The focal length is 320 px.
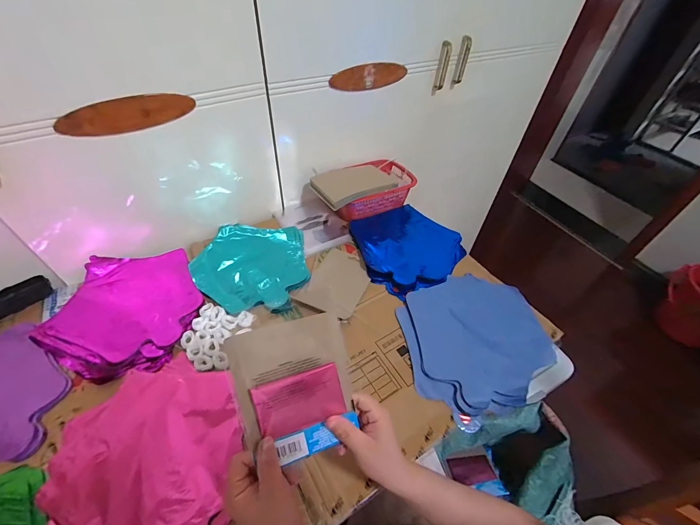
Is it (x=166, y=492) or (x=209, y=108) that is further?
(x=209, y=108)

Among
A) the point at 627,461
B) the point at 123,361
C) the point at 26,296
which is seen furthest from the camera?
the point at 627,461

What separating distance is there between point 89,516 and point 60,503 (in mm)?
40

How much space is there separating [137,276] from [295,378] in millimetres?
476

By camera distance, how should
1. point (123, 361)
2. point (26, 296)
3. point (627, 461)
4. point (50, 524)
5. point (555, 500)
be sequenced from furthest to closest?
point (627, 461), point (555, 500), point (26, 296), point (123, 361), point (50, 524)

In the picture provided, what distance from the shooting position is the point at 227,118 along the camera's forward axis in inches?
24.25

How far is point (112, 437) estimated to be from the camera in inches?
17.04

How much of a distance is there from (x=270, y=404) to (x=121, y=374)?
323mm

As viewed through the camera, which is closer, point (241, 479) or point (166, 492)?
point (241, 479)

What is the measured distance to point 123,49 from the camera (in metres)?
0.56

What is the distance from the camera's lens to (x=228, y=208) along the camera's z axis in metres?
0.73

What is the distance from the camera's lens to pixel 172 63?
593mm

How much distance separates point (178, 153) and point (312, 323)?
0.47 m

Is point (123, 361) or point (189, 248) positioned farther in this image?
point (189, 248)

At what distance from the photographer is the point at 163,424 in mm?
443

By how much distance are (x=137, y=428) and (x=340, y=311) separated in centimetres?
34.0

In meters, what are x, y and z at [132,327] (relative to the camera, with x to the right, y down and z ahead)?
(-0.369, 0.111, 0.542)

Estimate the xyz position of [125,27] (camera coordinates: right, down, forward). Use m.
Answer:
(-0.392, -0.411, 0.554)

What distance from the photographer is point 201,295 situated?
0.59 m

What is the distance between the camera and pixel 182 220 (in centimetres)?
67.3

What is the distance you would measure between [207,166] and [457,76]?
657 mm

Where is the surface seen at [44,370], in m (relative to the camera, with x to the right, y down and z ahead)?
(-0.469, 0.166, 0.492)

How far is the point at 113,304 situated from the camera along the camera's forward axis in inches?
22.60
